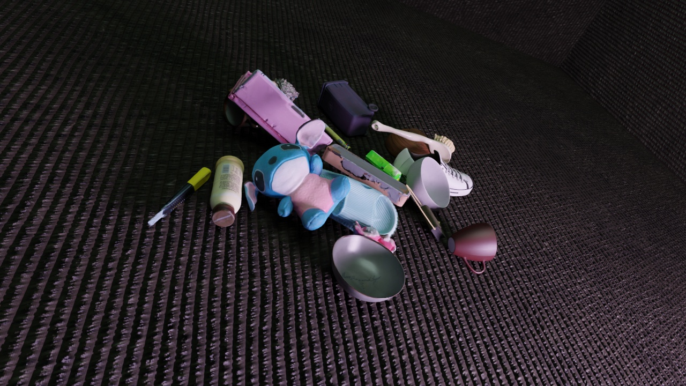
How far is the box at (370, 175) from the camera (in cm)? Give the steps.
Edge pixels: (325, 149), (407, 199)
Actual size parallel to the image plane ≈ 22.5 cm
Size in pixels = √((407 − 325)² + (199 − 149)²) = 96 px
Focal length ≈ 490 px
Distance = focal length × actual size / size in pixels = 490 × 22.5 / 96 = 114.8 cm
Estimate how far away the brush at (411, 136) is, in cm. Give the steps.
Edge pixels: (371, 124), (451, 155)
Actual size parallel to the image plane ≈ 23.0 cm
Size in pixels = √((451 − 371)² + (155 − 124)²) = 86 px
Distance = focal length × actual size / size in pixels = 490 × 23.0 / 86 = 131.0 cm
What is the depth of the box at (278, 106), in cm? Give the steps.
Edge pixels: (245, 73), (322, 149)
Actual size parallel to the image plane ≈ 24.5 cm
Size in pixels = √((322 − 245)² + (149 − 73)²) = 108 px
Distance = focal length × actual size / size in pixels = 490 × 24.5 / 108 = 111.2 cm
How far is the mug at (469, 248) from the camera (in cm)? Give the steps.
Edge pixels: (450, 237), (485, 270)
Actual size parallel to the image plane ≈ 11.0 cm
Size in pixels = √((485 − 450)² + (270 − 237)²) = 48 px
Distance = focal length × actual size / size in pixels = 490 × 11.0 / 48 = 112.3 cm
